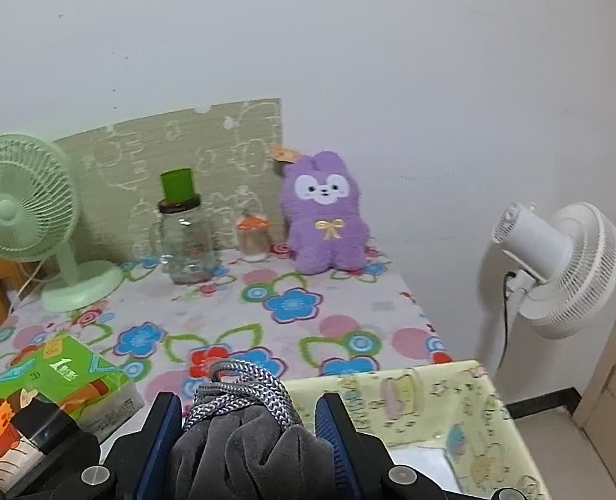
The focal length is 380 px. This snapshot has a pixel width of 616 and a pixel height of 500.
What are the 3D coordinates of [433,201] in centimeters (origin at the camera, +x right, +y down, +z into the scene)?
(26.1, -10.4, 75.3)

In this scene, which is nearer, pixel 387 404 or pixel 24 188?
pixel 387 404

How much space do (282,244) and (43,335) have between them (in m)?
0.462

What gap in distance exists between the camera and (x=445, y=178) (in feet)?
2.419

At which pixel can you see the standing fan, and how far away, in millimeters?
[558, 268], 612 millimeters

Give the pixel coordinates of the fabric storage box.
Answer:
(466,421)

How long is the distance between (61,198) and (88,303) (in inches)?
7.79

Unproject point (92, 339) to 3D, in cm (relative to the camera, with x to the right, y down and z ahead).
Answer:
(-30.3, 12.2, 46.2)

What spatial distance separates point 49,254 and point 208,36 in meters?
0.462

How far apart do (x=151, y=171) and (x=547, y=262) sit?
2.512 feet

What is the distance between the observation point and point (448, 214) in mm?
769

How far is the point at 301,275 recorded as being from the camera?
0.610 metres

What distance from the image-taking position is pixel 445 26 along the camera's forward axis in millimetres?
614

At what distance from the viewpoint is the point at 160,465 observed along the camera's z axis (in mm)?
76

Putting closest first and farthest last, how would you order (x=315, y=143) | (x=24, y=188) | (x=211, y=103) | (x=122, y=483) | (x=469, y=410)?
(x=122, y=483) < (x=469, y=410) < (x=24, y=188) < (x=211, y=103) < (x=315, y=143)

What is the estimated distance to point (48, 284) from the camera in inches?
23.51

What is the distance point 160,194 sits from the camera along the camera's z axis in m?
0.679

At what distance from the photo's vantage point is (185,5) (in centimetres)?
54.8

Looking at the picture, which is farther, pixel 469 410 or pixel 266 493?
pixel 469 410
